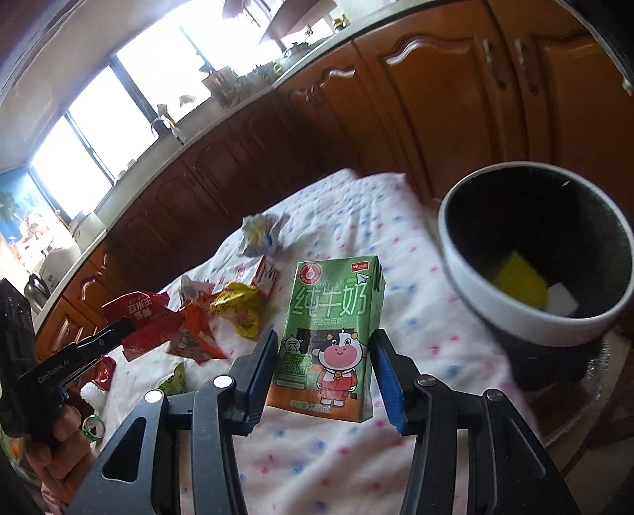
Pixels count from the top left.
Question: What is the distance between the camera and the point at (479, 376)? A rough figure will do.
Answer: 119 mm

Question: Find an orange wrapper. Give the pixel, then the depth in mm.
Answer: (194, 337), 205 mm

Question: How far from the camera would you say the green milk carton is? A rough figure will do.
Answer: 111 mm

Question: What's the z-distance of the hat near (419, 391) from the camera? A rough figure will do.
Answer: I'd need a view that shows the hat, and this one doesn't.

Question: The point at (291, 154) is how far from the camera? A rough figure will do.
Answer: 1427 mm

Question: Quick one: depth of the yellow wrapper near (242, 305)? A rough figure will do.
Answer: 244 mm

